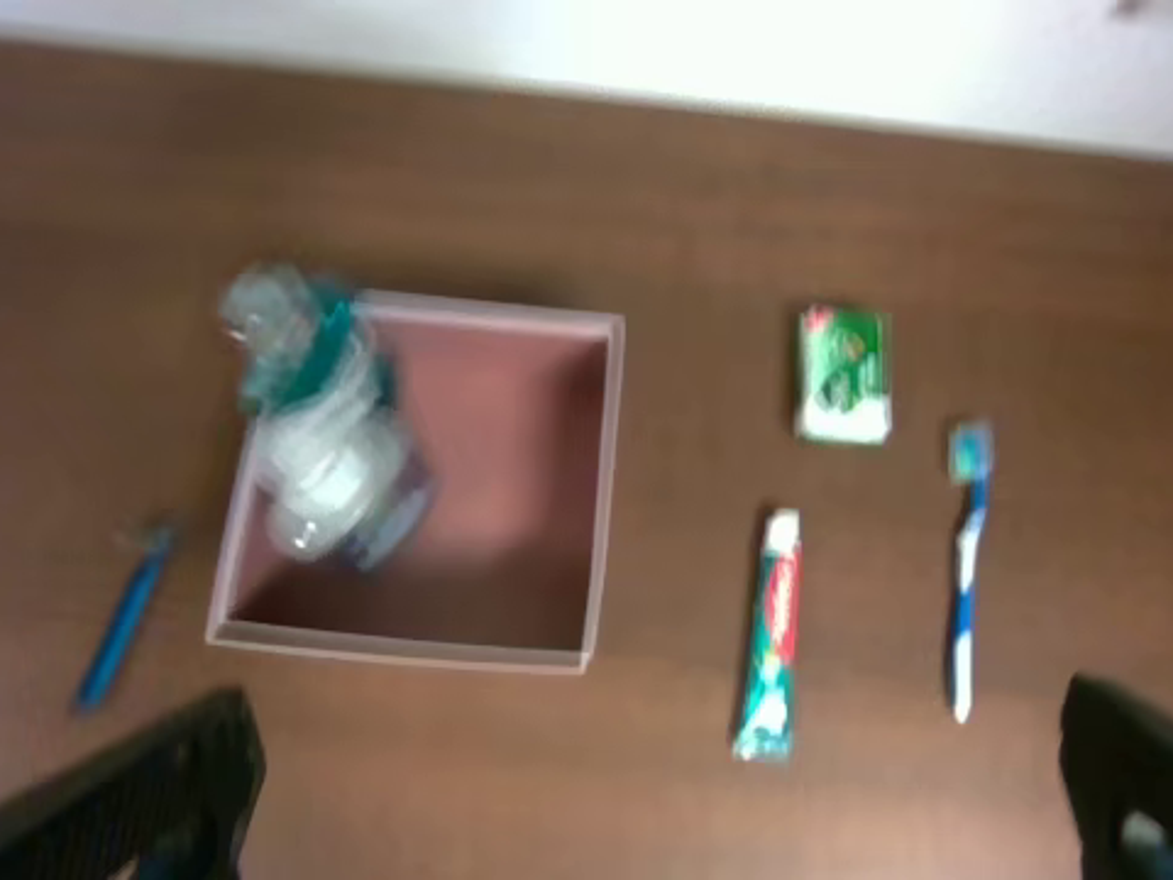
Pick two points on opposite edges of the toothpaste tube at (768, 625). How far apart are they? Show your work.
Physical size: about 15.1 cm
Edges: (761, 760), (774, 513)
Apparent size = sqrt((774 - 761)^2 + (760 - 513)^2) = 247 px
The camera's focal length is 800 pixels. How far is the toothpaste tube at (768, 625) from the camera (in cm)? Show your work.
Depth = focal length * physical size / apparent size = 800 * 15.1 / 247 = 48.9 cm
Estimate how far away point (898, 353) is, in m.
0.570
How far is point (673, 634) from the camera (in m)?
0.502
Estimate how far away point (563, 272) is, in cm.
56.9
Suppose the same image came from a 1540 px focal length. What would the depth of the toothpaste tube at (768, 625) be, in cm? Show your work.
Depth = focal length * physical size / apparent size = 1540 * 15.1 / 247 = 94.1 cm
